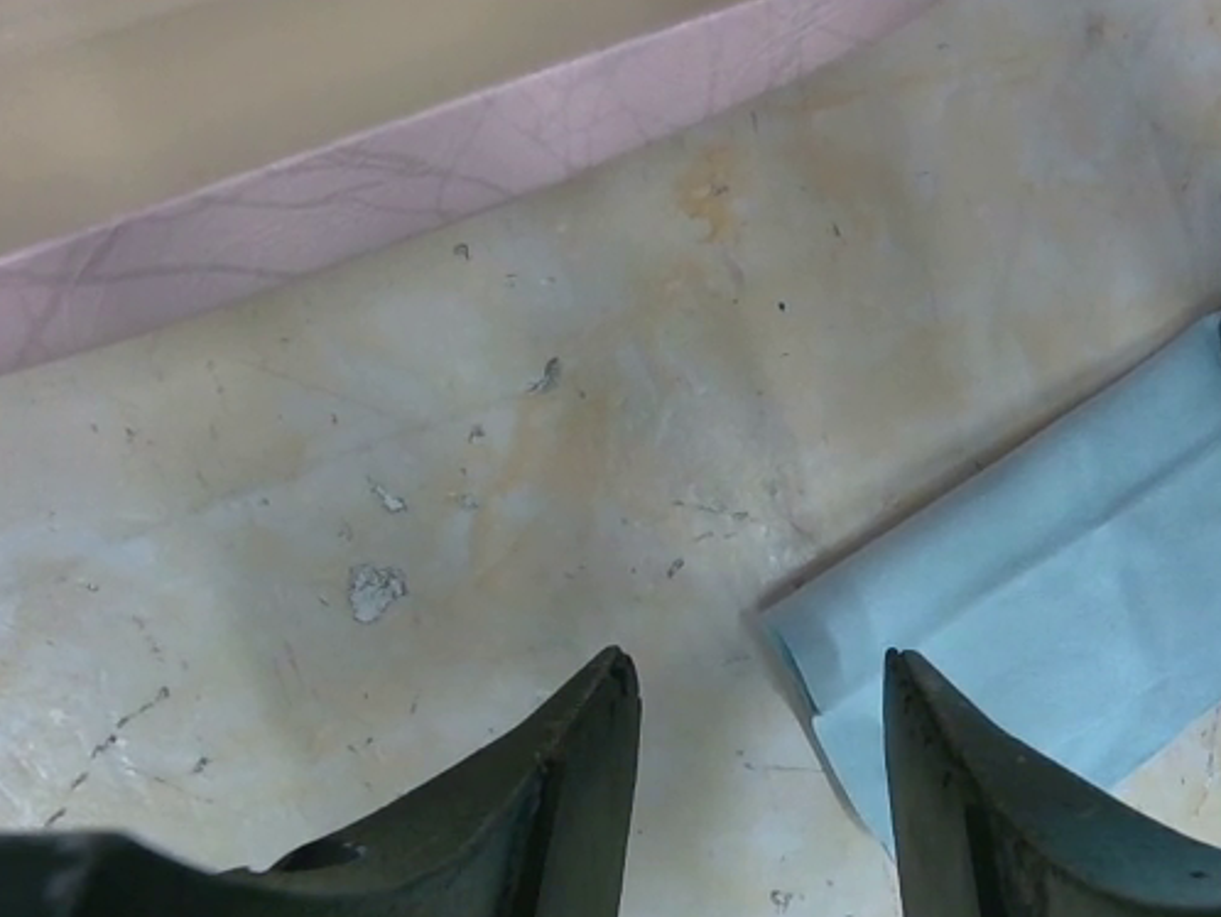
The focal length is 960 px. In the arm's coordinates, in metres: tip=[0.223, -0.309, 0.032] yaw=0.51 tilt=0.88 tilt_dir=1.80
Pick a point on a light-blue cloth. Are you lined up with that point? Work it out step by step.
Light-blue cloth: pixel (1121, 570)
Spot straight below the gripper: (728, 659)
Offset right in the picture ≈ 0.081 m
Offset up in the picture ≈ 0.013 m
Picture right, in the arm's axes = (cos(yaw), sin(yaw)) = (cos(0.51), sin(0.51)) = (0.873, 0.488)
Picture up, in the arm's axes = (-sin(yaw), cos(yaw)) = (-0.488, 0.873)
Move = offset right × picture right + offset up × picture up = 0.081 × (0.873, 0.488) + 0.013 × (-0.488, 0.873) = (0.064, 0.051) m
New position = tip + move = (0.223, -0.309) + (0.064, 0.051) = (0.287, -0.258) m
Distance to move = √(0.064² + 0.051²) = 0.082 m
Lined up (within 0.02 m)? 0.082 ≥ 0.02, so no
